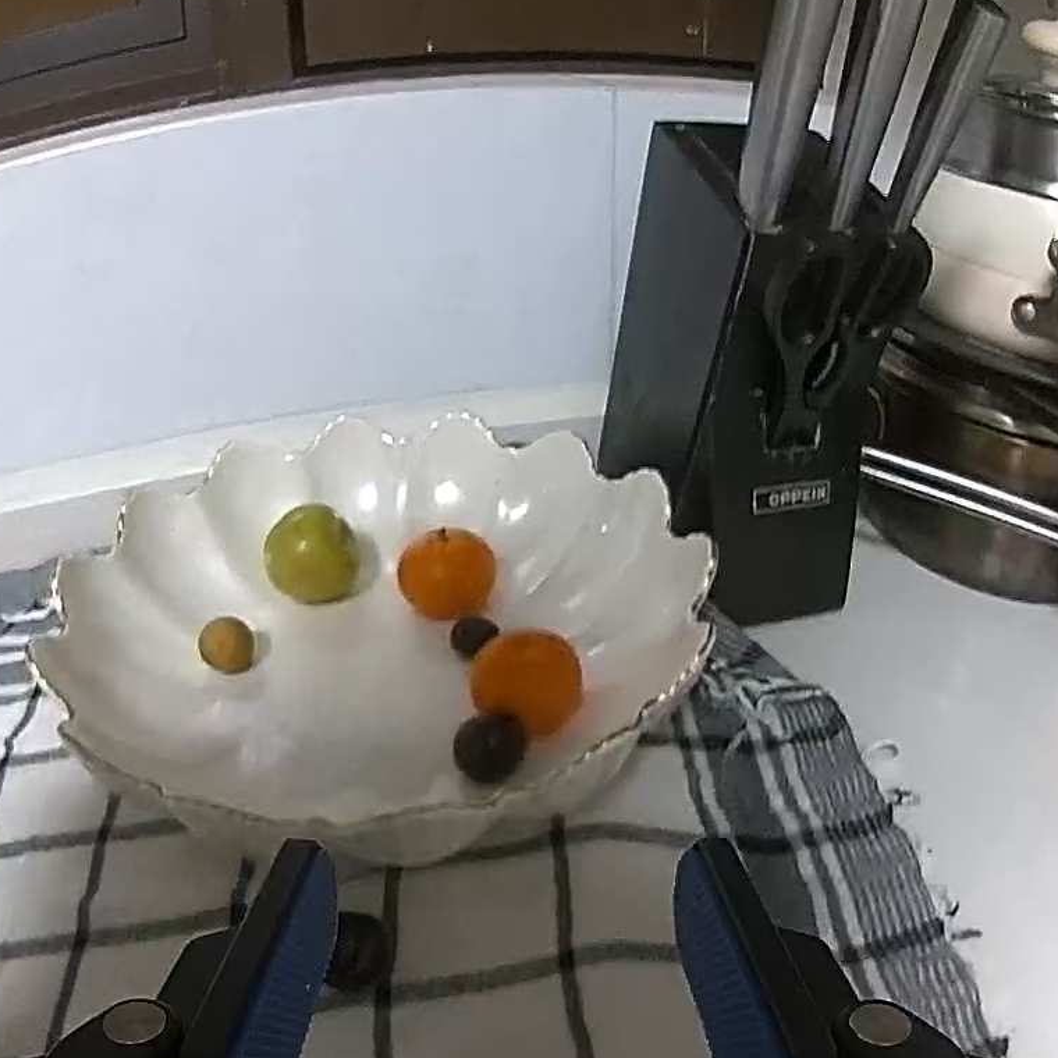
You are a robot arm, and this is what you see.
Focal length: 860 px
In reality, the small round yellow-green fruit @ x=311, y=551 is 0.05 m wide.
Between the white bowl and the small round yellow-green fruit @ x=311, y=551, the one lying at greater depth is the small round yellow-green fruit.
